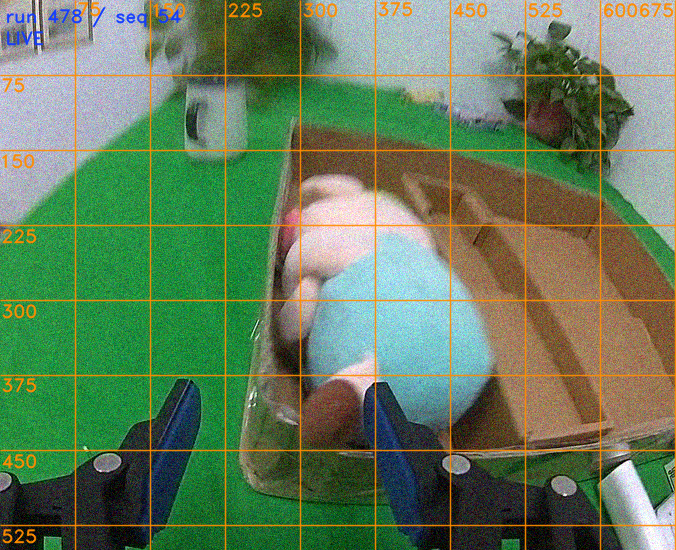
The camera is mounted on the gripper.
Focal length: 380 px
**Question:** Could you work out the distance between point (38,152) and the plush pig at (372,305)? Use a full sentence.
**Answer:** Measured point to point, point (38,152) and the plush pig at (372,305) are 164.8 centimeters apart.

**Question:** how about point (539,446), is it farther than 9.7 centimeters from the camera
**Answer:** Yep.

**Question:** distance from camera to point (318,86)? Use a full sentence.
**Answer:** Point (318,86) is at a depth of 96.7 centimeters.

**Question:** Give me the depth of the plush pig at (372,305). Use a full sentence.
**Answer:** The distance between the lens and the plush pig at (372,305) is 16.1 centimeters.

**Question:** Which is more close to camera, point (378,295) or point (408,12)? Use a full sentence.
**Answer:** For point (378,295) versus point (408,12), closer to the camera is point (378,295).

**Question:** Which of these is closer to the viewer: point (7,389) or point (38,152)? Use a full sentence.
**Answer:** Measured from the camera, the closer of point (7,389) and point (38,152) is point (7,389).

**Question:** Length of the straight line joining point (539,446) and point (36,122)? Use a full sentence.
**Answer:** Taking depth into account, point (539,446) and point (36,122) are 170.3 centimeters apart.

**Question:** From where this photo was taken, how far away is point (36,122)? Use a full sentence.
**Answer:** The distance from the camera to point (36,122) is 106.7 centimeters.

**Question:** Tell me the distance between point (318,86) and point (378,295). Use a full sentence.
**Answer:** The actual distance between point (318,86) and point (378,295) is close to 96.3 centimeters.

